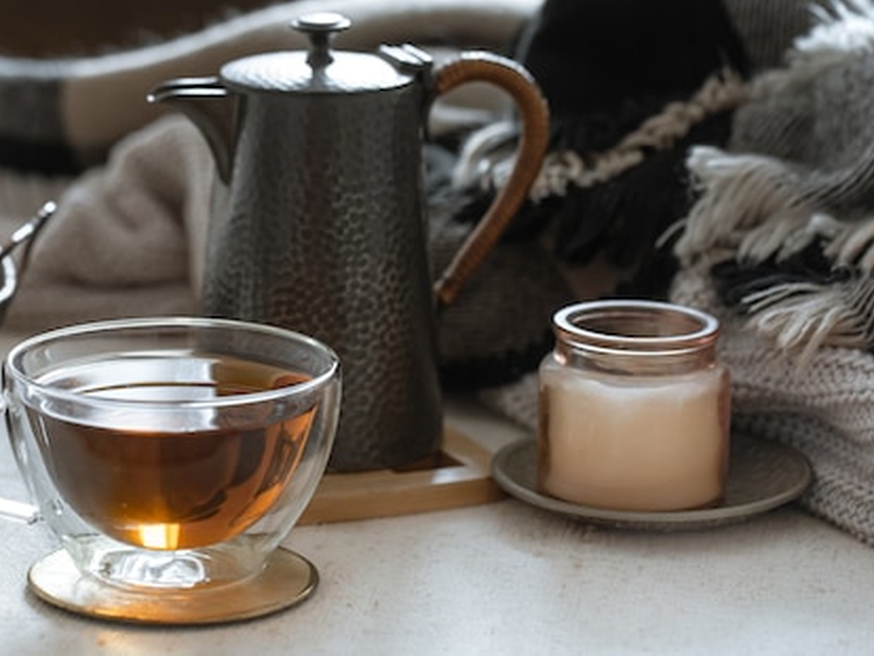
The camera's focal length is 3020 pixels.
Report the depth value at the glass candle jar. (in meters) 1.17 m, roughly.
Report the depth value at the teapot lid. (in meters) 1.21 m, roughly.
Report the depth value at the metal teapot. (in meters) 1.20 m, roughly.
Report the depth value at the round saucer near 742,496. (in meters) 1.20 m, roughly.
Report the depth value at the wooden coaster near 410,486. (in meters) 1.21 m, roughly.
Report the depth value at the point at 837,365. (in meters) 1.18 m, roughly.
